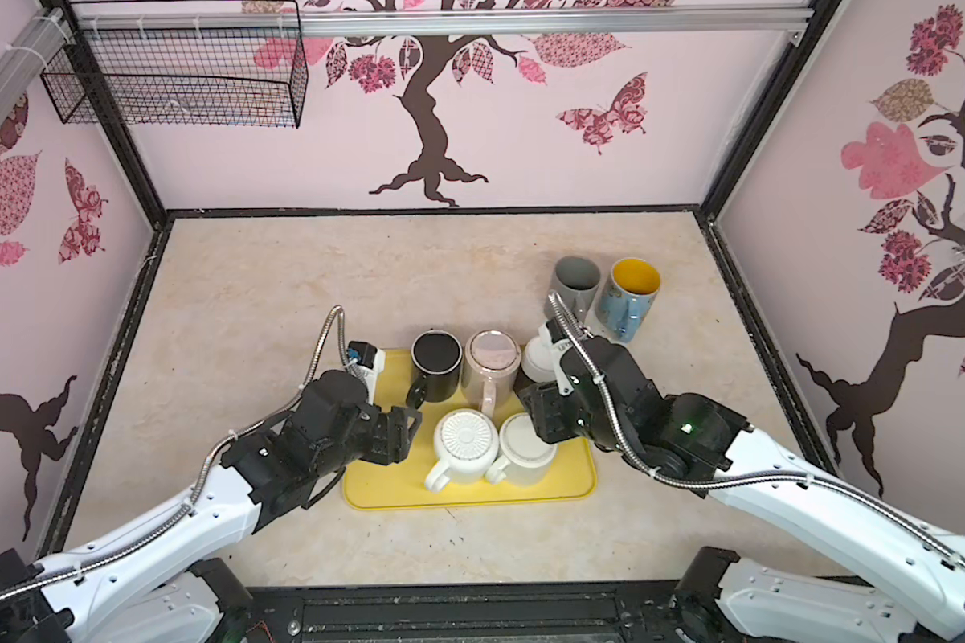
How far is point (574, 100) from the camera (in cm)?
110.8
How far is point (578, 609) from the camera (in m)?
0.769
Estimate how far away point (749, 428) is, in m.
0.529
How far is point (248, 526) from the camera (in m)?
0.547
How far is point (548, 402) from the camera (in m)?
0.685
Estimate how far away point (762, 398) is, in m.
0.968
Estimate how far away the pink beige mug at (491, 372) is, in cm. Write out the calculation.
Endpoints: (491, 328), (491, 417)
Physical size ≈ 13.2 cm
Size in pixels = 417 − 328 = 89 px
Focal length ≈ 580 px
Distance from the camera = focal length × physical size / size in pixels = 580 × 13.2 / 89 = 86.0 cm
